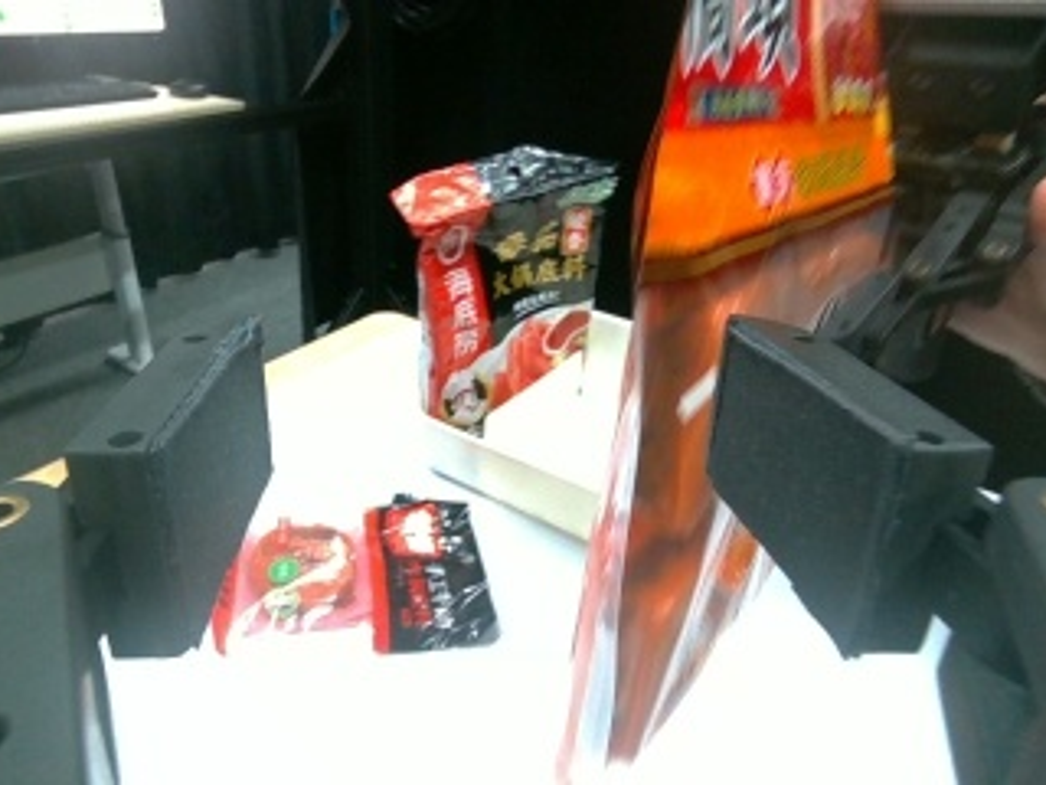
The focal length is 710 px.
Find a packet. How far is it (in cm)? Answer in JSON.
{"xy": [501, 214], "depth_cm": 42.6}
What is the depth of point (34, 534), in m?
0.07
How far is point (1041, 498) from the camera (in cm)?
7.0
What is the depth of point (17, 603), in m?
0.06
